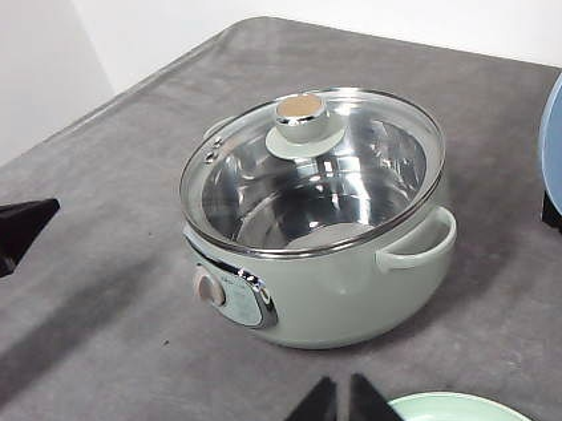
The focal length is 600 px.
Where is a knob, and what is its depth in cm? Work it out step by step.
Location: (206, 286)
Opposite edges: (194, 274), (223, 303)
Apparent span = √((223 - 194)² + (303 - 274)²) = 41 px
Actual span ≈ 3.5 cm
Depth = focal length × actual span / apparent span = 600 × 3.5 / 41 = 51.2 cm
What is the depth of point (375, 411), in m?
0.093
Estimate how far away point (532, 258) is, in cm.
59.9
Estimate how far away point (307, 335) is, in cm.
51.2
